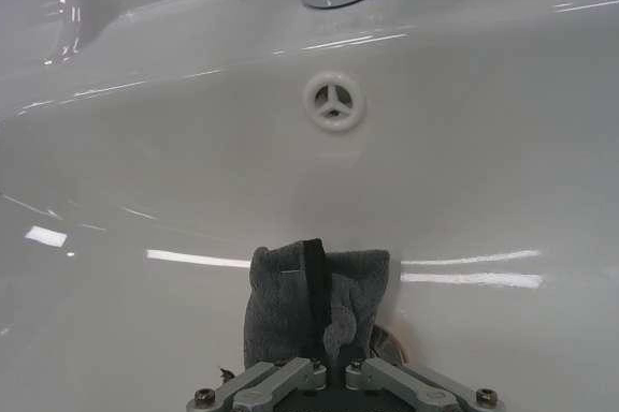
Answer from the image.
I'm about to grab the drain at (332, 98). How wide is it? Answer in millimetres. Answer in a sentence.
The drain at (332, 98) measures 28 millimetres across.
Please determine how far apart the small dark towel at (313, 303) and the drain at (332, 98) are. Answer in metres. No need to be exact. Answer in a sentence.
Measured point to point, the small dark towel at (313, 303) and the drain at (332, 98) are 0.09 metres apart.
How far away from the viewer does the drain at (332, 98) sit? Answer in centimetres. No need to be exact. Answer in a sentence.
From the lens, the drain at (332, 98) is about 19 centimetres away.
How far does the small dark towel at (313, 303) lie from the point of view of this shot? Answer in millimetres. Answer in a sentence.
The small dark towel at (313, 303) lies at roughly 183 millimetres from the camera.
